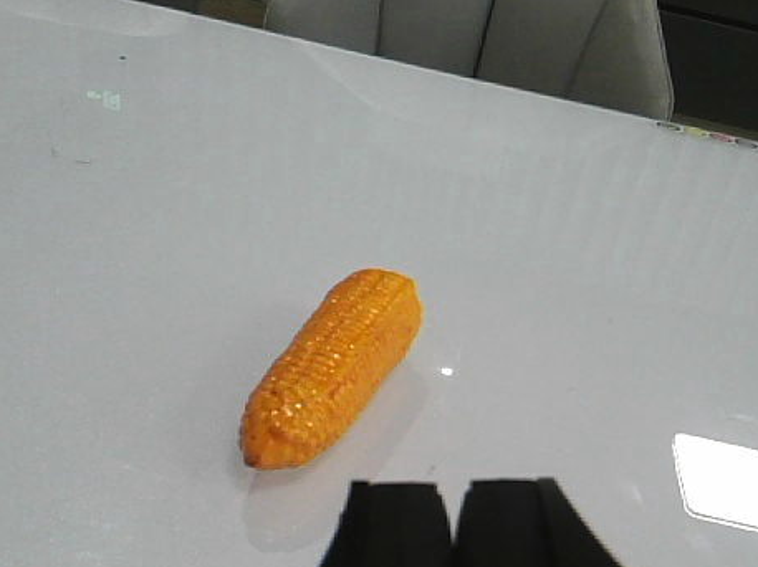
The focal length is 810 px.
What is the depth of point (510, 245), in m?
0.55
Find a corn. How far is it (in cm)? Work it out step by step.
Location: (323, 381)
Edge pixels: (291, 342), (367, 401)
Span in pixels = √((367 - 291)² + (401 - 342)²) = 96 px
Actual span ≈ 4.1 cm
Depth = focal length · actual span / span in pixels = 810 · 4.1 / 96 = 34.6 cm
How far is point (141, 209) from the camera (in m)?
0.49
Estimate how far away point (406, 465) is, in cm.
35.2
